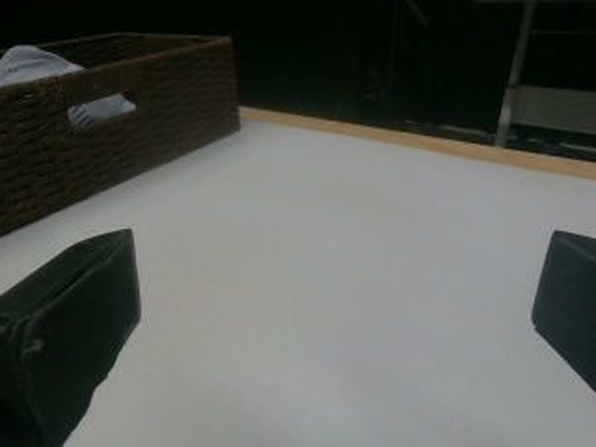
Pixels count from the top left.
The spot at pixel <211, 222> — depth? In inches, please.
14.3 in
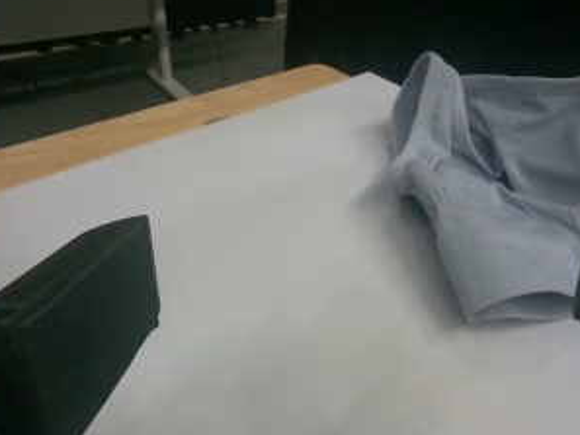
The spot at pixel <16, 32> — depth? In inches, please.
59.1 in
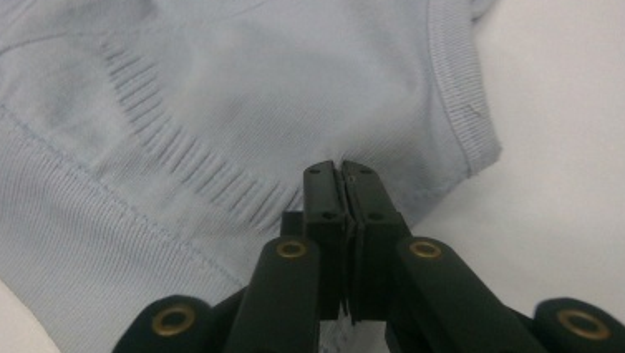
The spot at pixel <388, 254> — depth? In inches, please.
3.0 in
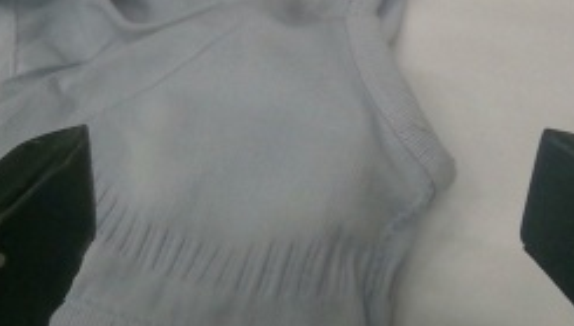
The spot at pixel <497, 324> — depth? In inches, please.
6.7 in
